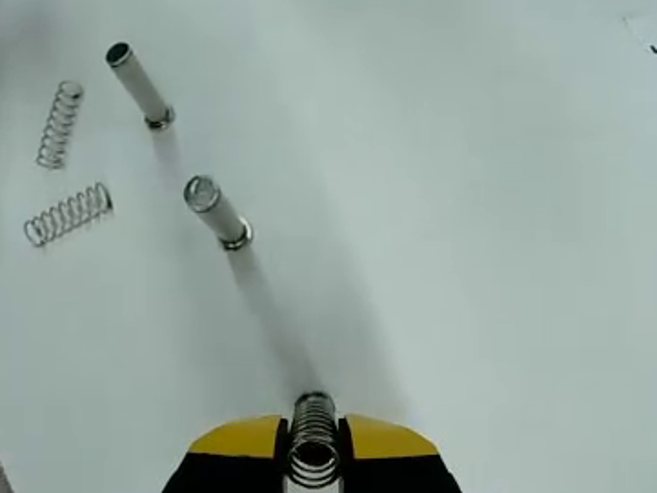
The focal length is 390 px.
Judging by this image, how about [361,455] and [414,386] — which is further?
[414,386]

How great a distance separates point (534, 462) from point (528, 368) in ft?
0.168

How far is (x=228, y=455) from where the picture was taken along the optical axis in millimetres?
80

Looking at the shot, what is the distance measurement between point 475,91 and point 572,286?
4.62 inches

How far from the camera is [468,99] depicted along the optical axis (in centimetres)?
19.2

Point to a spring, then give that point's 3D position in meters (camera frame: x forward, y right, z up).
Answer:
(315, 437), at (0.109, -0.003, -0.059)

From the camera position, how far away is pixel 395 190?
0.177 metres

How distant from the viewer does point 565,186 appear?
18.4 centimetres

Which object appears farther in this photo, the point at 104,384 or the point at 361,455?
the point at 104,384

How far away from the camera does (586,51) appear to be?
21.3 cm

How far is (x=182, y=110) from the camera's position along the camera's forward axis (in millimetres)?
180

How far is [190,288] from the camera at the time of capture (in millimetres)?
161

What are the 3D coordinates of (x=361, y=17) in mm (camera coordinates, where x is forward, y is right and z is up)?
(201, 22, 137)

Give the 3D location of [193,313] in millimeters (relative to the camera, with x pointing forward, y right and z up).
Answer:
(159, -58, -29)

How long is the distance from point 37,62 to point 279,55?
0.173m

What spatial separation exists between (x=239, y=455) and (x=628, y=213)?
0.242 meters

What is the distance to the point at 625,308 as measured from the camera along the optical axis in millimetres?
171

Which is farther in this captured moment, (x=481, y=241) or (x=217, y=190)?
(x=481, y=241)
